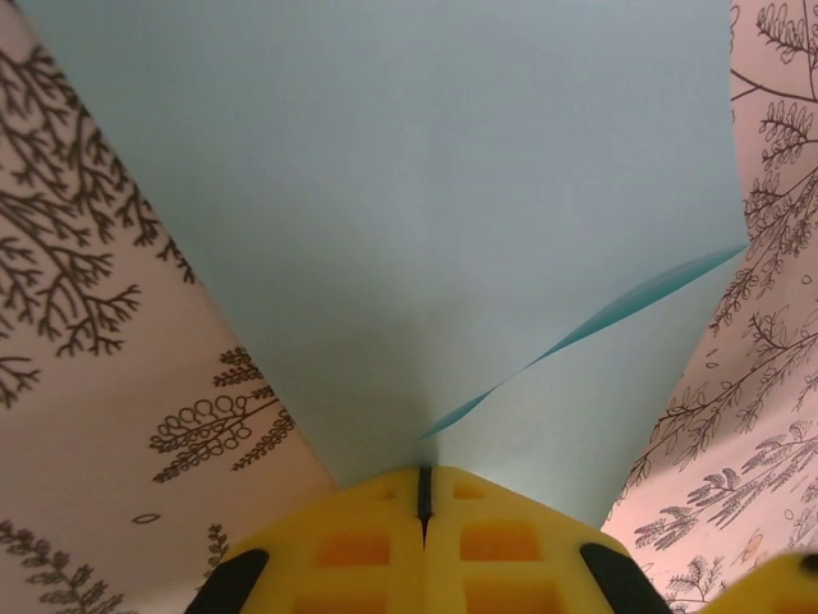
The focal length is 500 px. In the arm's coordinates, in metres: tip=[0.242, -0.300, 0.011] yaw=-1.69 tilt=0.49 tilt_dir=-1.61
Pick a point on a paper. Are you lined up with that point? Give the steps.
Paper: at (407, 191)
Going straight down, the gripper lands at: (421, 487)
Gap right in the picture ~ -0.003 m
Gap up in the picture ~ 0.056 m
Picture right, in the arm's axes = (cos(yaw), sin(yaw)) = (cos(-1.69), sin(-1.69)) = (-0.119, -0.993)
Picture up, in the arm's axes = (-sin(yaw), cos(yaw)) = (0.993, -0.119)
Move = gap right * picture right + gap up * picture up = -0.003 * (-0.119, -0.993) + 0.056 * (0.993, -0.119) = (0.056, -0.004) m
New position = tip + move = (0.242, -0.300) + (0.056, -0.004) = (0.298, -0.304) m
Distance to move = sqrt(0.056**2 + (-0.004)**2) = 0.056 m
Lined up (within 0.02 m)? 0.056 >= 0.02, so no
